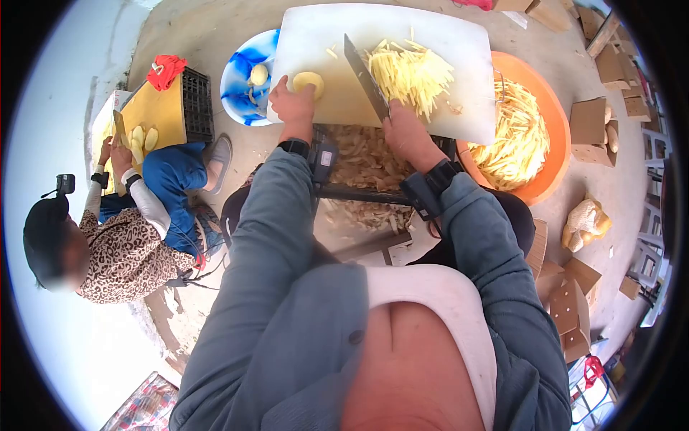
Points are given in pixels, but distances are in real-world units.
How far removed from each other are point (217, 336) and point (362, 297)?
14.7cm

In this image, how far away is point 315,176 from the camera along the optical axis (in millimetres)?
347

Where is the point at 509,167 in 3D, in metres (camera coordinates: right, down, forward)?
(0.524, -0.129, 0.528)

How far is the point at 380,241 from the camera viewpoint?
0.78 meters

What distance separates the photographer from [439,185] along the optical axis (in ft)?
0.97

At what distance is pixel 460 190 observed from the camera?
0.27 meters

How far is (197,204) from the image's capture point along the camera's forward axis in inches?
34.07

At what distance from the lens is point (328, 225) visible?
0.81 metres

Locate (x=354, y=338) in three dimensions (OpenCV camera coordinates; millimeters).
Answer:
(11, 110, 165)

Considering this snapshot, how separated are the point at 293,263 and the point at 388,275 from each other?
124 millimetres

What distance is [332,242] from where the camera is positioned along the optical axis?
821 mm

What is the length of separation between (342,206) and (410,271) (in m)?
0.55

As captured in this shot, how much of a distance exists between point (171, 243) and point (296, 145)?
579 millimetres

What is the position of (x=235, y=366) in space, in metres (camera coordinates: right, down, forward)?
(-0.084, 0.125, 0.128)

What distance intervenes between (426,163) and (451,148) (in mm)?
220

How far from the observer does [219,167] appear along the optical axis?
2.511 feet

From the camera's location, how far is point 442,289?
209 mm
